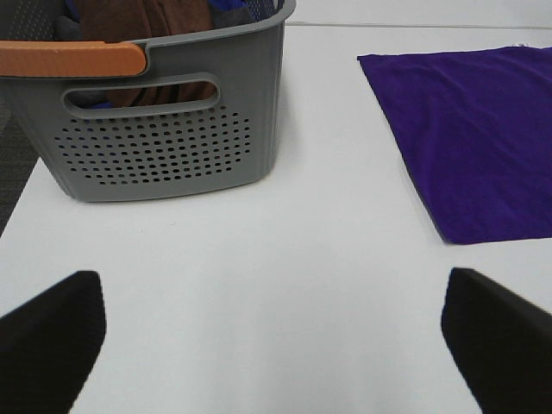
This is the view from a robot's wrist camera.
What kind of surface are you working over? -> I'm working over a smooth, white, flat surface.
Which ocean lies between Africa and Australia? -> The Indian Ocean
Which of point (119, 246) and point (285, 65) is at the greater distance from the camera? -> Point (285, 65).
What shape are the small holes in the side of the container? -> The small holes are rounded.
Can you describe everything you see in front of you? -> A grey plastic basket with an orange handle stands at the upper left, holding brown and blue fabric. A purple cloth lies flat at the right on a white surface. Two dark gripper fingers show at the lower left and lower right edges.
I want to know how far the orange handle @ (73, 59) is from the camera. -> 29.5 cm.
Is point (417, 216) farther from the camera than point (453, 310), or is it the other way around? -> Point (417, 216).
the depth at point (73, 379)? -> 10.4 cm.
